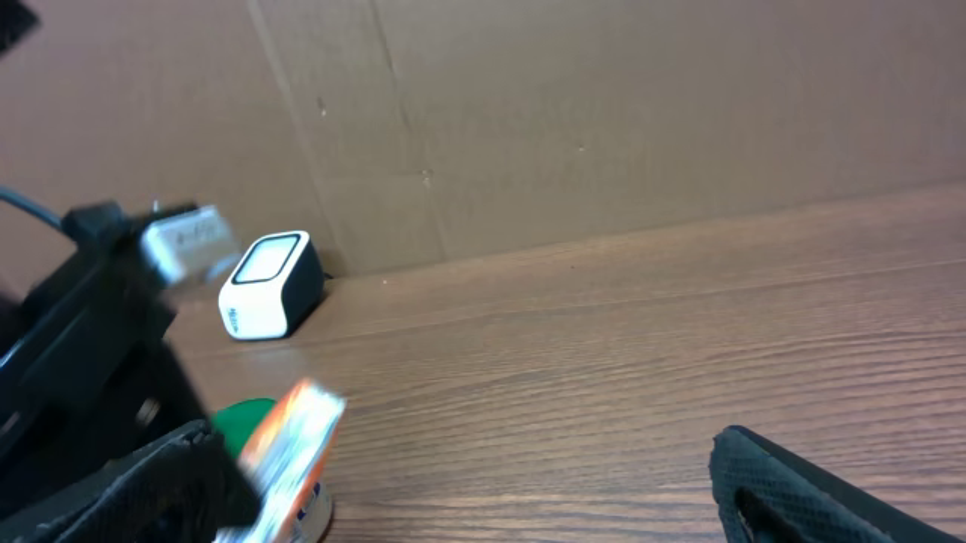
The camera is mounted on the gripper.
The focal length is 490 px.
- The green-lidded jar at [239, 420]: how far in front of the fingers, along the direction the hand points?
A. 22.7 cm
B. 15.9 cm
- B
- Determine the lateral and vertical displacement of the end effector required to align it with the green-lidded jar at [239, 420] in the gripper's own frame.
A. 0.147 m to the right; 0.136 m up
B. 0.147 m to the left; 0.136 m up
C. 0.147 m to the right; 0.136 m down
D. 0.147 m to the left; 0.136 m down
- D
